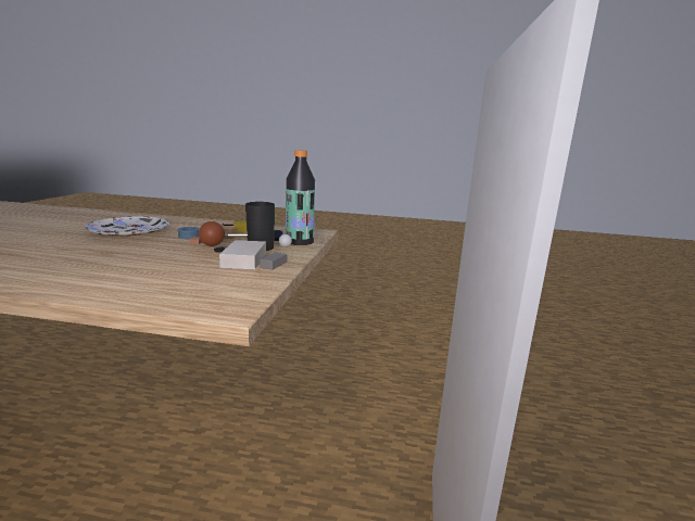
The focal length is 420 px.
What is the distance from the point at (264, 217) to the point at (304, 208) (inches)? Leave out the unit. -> 4
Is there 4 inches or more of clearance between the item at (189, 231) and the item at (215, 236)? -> No
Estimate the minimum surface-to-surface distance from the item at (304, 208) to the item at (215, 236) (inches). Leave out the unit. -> 6
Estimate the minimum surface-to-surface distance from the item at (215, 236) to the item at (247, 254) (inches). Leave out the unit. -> 2
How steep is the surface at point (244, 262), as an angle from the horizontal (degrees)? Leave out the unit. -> 90
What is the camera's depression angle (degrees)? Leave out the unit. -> 17
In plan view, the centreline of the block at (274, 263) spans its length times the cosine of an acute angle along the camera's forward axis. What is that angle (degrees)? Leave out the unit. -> 21
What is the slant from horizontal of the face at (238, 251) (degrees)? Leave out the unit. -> 2
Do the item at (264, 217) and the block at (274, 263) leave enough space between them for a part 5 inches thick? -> No
